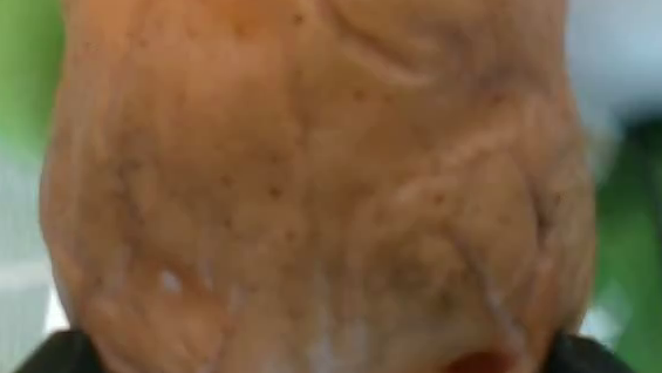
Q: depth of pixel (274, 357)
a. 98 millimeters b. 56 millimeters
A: a
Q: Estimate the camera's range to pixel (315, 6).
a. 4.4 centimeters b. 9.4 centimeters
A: b
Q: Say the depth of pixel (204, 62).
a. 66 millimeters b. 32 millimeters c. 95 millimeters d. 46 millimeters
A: c
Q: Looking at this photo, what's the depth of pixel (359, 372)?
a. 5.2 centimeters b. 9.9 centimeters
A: b
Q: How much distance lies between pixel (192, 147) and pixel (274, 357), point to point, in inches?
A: 0.8 inches.
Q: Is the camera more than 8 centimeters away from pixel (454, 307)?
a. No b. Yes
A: b
